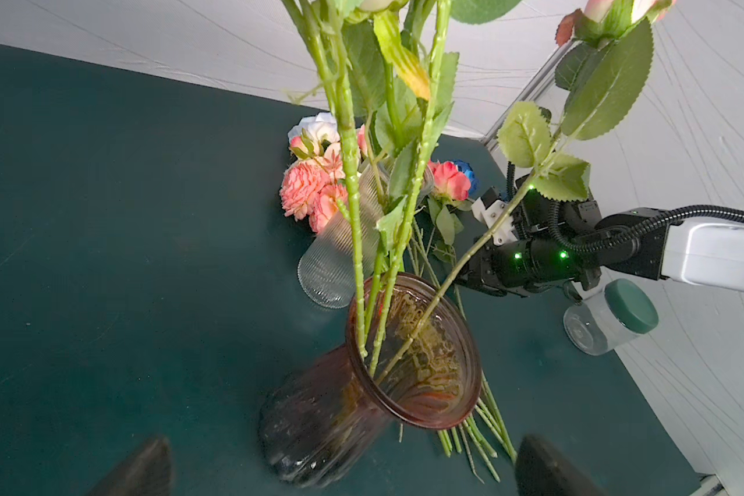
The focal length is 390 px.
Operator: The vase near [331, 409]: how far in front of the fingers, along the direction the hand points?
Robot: 140 mm.
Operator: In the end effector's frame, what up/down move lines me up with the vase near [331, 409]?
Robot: 143 mm down.
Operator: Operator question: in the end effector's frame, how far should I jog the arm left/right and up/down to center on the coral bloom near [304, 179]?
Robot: 49 mm left; 71 mm down.
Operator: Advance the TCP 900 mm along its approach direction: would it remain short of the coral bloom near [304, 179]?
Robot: No.
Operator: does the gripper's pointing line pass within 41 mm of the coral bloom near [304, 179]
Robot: No.
